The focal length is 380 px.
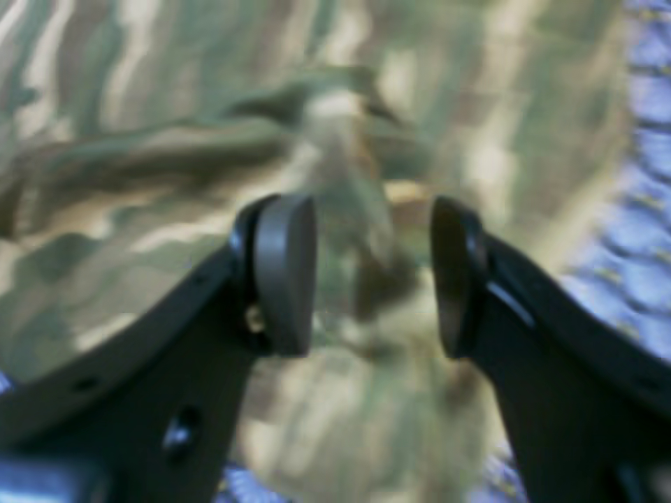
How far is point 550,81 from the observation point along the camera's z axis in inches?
6.84

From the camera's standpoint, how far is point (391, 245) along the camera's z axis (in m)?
0.178

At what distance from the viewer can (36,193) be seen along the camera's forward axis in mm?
192

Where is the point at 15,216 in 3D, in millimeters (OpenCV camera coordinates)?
(-153, -17, 198)

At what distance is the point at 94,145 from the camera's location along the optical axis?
0.190 metres

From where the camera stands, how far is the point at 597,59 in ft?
0.562

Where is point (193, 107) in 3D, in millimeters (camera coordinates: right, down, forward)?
(-67, -69, 191)

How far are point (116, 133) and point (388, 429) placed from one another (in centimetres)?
19.3

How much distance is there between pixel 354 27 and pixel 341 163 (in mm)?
67

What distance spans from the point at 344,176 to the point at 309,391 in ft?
0.344

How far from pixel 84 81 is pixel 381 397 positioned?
0.211 m

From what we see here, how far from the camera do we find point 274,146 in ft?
0.612

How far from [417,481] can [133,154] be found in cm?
20.5

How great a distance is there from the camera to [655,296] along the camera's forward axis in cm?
17.3

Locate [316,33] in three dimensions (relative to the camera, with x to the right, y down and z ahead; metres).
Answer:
(-0.008, -0.104, 0.185)

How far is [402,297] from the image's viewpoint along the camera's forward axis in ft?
0.590

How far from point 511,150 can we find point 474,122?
0.073ft

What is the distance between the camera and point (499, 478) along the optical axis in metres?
0.182
